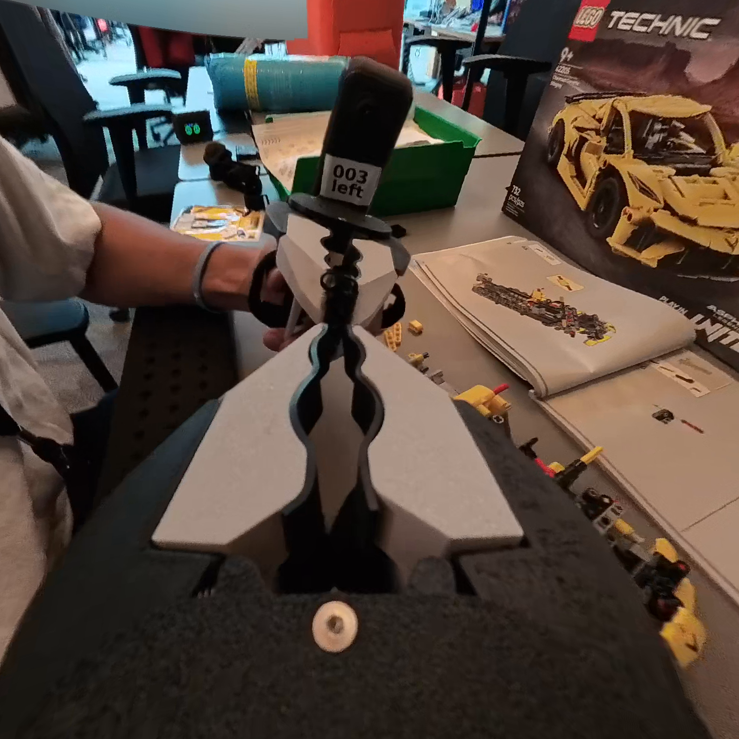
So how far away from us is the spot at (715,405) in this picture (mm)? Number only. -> 359
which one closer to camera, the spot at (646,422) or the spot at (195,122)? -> spot at (646,422)
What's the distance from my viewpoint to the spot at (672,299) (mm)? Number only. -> 433
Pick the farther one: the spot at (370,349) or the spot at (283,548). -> spot at (370,349)
